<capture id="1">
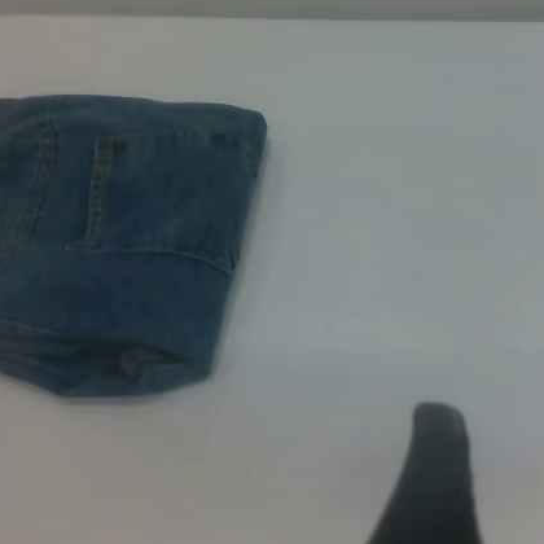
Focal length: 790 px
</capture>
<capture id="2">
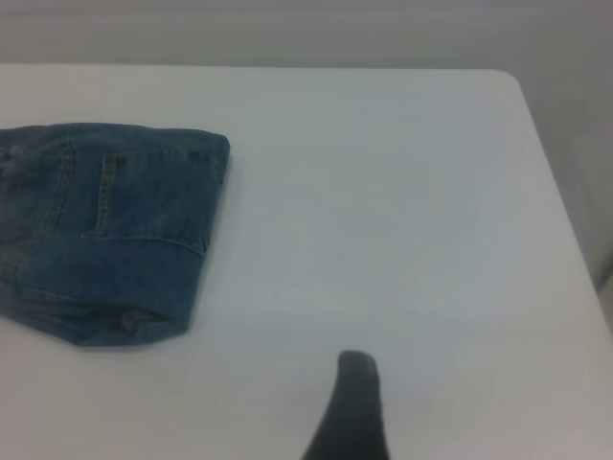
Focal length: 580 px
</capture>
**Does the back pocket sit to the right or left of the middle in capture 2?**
Left

